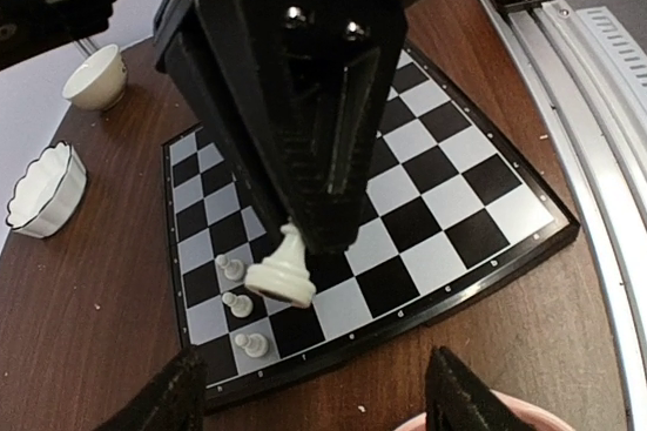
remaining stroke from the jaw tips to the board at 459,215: 14.2 centimeters.
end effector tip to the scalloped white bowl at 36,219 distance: 44.4 centimeters.
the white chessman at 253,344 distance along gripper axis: 10.0 centimeters.
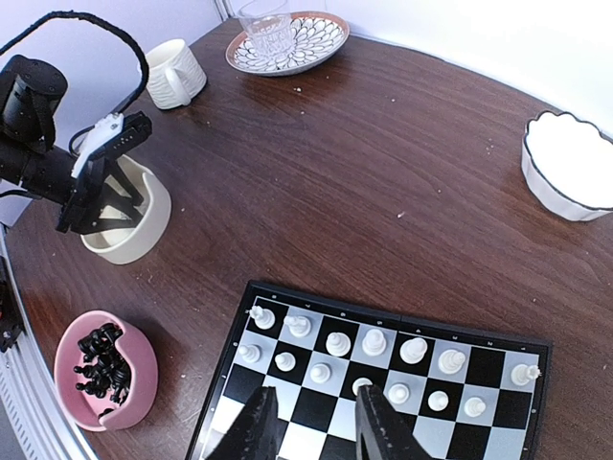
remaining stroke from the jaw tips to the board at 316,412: 8.8 centimeters.
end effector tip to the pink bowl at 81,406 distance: 32.6 centimeters.
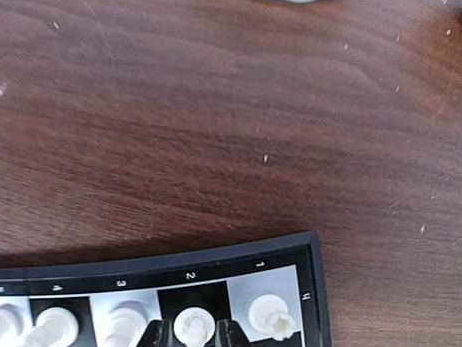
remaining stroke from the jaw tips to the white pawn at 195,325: 3.2 centimeters.
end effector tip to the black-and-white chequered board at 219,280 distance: 5.4 centimeters.
